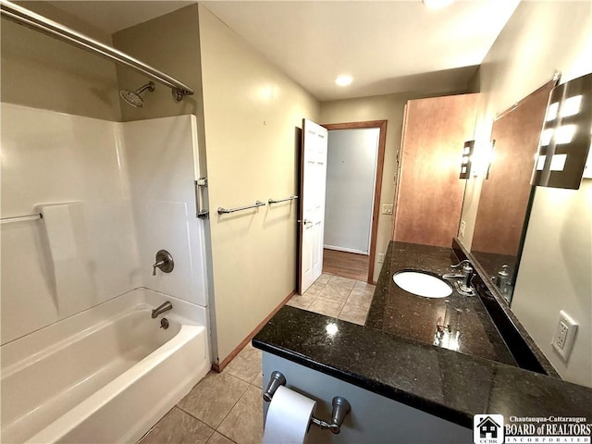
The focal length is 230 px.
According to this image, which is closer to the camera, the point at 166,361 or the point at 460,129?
the point at 166,361

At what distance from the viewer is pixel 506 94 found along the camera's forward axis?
1.34 metres

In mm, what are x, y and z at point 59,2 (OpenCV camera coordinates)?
(-1333, -1239, 1313)

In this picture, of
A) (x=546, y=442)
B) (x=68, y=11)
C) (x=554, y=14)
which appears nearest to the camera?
(x=546, y=442)

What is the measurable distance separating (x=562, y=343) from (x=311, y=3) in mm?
1833

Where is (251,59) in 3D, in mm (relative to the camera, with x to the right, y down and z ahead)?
(-344, -1246, 1787)

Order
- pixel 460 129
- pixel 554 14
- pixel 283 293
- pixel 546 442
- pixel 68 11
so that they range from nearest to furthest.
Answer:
pixel 546 442
pixel 554 14
pixel 68 11
pixel 460 129
pixel 283 293

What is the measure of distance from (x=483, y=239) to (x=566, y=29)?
1.00 m

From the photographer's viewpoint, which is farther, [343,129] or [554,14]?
[343,129]

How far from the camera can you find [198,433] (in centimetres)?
138

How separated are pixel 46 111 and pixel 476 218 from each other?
278cm

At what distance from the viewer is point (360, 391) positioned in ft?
1.88

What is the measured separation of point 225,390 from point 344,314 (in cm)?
139

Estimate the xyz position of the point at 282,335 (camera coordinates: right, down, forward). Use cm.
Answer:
(-4, 33, 67)

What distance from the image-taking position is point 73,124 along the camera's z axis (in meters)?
1.50

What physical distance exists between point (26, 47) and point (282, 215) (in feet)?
6.68

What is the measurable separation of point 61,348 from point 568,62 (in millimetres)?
2907

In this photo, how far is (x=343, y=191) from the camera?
4.48 m

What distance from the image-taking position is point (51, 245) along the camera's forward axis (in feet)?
4.70

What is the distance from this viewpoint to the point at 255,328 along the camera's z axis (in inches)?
88.1

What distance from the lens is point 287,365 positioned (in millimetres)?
655

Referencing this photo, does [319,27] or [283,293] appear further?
[283,293]

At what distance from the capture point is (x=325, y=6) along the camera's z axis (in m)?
1.32
